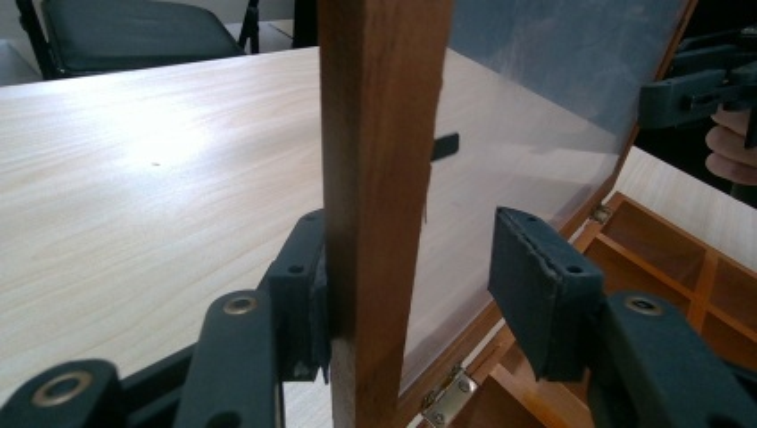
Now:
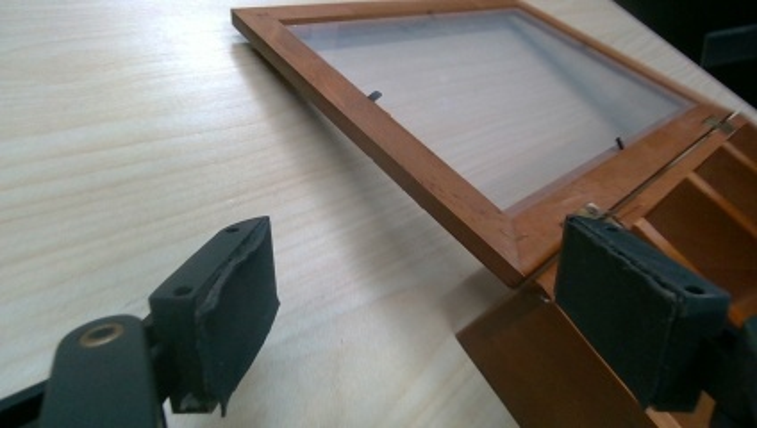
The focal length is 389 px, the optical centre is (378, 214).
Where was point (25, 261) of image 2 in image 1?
out of view
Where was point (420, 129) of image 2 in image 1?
hidden
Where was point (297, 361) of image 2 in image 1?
out of view
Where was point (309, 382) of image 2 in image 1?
out of view
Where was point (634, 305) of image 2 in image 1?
on the gripper
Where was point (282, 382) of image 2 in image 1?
out of view
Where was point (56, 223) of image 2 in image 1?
out of view
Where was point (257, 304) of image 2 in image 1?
on the gripper
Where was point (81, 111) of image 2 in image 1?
out of view
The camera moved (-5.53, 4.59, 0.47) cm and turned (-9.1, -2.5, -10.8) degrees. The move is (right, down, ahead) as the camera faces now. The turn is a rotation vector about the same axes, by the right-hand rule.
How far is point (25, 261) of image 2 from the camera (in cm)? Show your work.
Match in image 1: out of view, so can't triangulate
Depth ≈ 12.0 cm
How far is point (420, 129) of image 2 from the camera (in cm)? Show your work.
Match in image 1: hidden, so can't triangulate
Depth ≈ 22.0 cm
